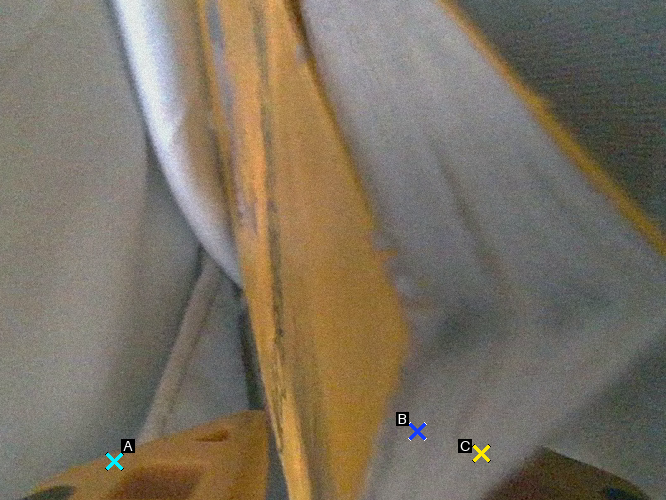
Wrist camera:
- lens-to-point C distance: 0.062 m
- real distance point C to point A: 0.051 m
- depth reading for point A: 0.071 m
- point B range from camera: 0.061 m
